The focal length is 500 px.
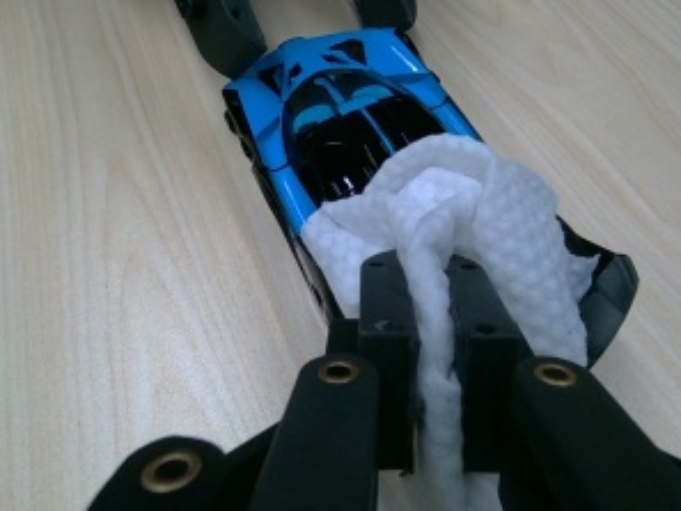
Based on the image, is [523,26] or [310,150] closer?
[310,150]

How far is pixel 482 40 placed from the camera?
20.7cm

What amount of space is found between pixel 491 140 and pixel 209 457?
152 millimetres

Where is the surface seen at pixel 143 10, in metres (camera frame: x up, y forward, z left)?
(0.110, 0.227, 0.088)

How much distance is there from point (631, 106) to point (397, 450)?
0.172m

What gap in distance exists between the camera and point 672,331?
0.135 meters

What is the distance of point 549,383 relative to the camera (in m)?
0.064

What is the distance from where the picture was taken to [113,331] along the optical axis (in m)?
0.145

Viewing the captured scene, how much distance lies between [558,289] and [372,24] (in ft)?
0.491

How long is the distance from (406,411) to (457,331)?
14 millimetres

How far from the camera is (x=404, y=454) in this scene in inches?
2.93

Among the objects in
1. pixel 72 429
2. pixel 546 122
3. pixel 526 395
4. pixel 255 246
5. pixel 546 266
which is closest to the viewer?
pixel 526 395

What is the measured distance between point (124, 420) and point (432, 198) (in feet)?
0.322

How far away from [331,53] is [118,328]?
11.0 cm

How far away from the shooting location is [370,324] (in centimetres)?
7.4

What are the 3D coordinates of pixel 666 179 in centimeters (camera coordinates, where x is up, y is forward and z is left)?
(2.6, 16.4, -11.1)

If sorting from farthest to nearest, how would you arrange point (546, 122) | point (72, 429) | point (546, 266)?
point (546, 122), point (72, 429), point (546, 266)

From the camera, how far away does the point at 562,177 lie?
0.545 ft

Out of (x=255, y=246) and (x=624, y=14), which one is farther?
(x=624, y=14)

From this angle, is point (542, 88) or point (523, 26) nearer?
point (542, 88)

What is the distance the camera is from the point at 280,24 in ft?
0.713

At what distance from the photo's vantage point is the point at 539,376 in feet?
0.213

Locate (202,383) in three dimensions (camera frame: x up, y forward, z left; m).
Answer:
(-0.034, 0.135, 0.037)
